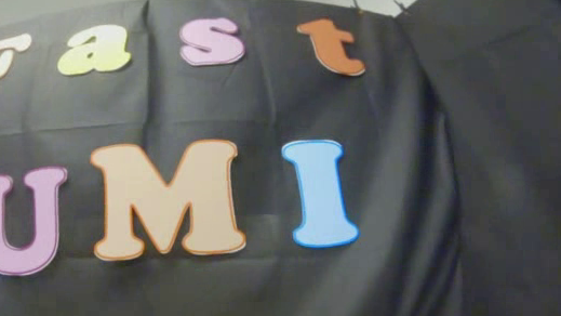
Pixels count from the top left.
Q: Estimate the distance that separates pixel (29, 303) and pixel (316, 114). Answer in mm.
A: 1036 mm
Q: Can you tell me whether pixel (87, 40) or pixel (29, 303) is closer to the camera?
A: Pixel (29, 303)
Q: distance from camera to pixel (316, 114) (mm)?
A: 1104 mm
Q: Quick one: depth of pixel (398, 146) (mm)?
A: 1074 mm
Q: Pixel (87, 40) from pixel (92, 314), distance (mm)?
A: 1061 mm
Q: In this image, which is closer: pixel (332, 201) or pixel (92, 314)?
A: Pixel (92, 314)
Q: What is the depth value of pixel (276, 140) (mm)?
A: 1031 mm
